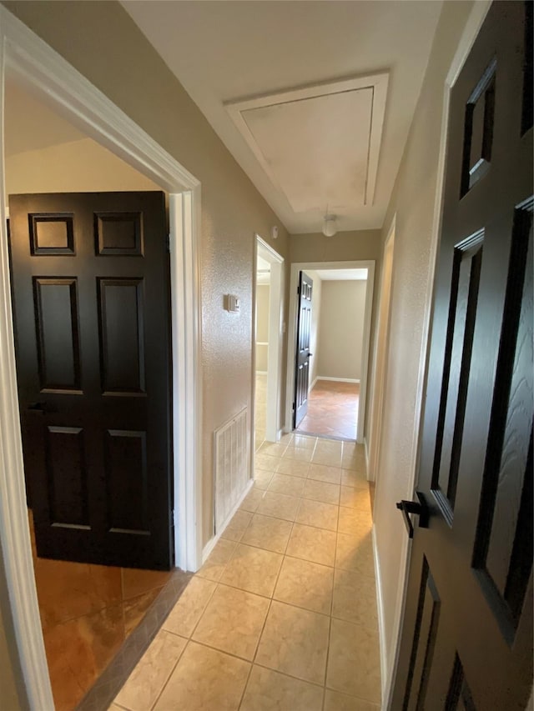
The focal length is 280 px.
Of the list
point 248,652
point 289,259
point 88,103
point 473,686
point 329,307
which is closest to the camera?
point 473,686

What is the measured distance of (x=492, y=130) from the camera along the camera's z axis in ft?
1.71

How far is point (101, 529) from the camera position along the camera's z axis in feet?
5.40

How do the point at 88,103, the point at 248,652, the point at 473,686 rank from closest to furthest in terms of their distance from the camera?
the point at 473,686 < the point at 88,103 < the point at 248,652

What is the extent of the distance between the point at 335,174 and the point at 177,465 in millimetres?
2115

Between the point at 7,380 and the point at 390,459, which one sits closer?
the point at 7,380

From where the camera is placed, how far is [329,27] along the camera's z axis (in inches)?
39.4

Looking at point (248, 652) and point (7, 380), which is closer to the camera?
point (7, 380)

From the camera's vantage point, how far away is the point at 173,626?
4.47 feet

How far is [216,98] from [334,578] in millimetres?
2605

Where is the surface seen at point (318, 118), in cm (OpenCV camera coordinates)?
(26, -118, 141)

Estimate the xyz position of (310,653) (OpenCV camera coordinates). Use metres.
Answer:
(0.19, 1.33, 1.26)

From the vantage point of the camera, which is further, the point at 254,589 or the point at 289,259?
the point at 289,259

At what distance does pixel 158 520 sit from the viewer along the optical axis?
5.24 ft

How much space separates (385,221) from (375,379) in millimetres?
1449

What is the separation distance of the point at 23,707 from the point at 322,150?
2503mm

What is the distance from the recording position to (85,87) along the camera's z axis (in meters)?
0.82

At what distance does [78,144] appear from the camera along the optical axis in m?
1.53

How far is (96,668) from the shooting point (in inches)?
47.0

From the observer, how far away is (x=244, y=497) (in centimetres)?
235

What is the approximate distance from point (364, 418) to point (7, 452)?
3283mm

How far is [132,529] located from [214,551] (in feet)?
1.77

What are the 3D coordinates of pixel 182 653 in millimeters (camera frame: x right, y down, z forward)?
(-374, 1315, 1250)
